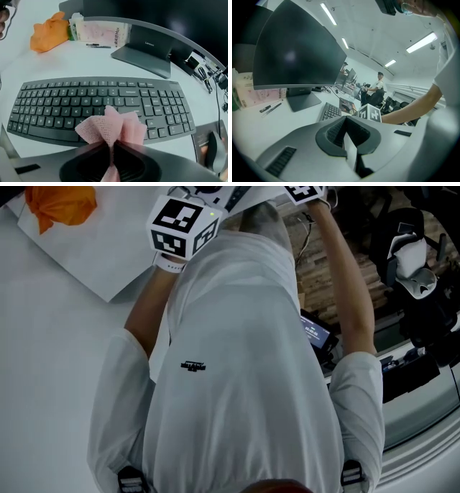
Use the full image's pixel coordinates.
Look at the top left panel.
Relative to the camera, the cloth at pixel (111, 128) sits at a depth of 9 cm.
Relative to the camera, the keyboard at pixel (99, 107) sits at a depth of 13 cm.
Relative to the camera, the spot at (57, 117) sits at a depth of 11 cm.
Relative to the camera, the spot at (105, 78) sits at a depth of 17 cm.
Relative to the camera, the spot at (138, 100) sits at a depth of 14 cm.
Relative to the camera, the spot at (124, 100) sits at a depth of 14 cm.
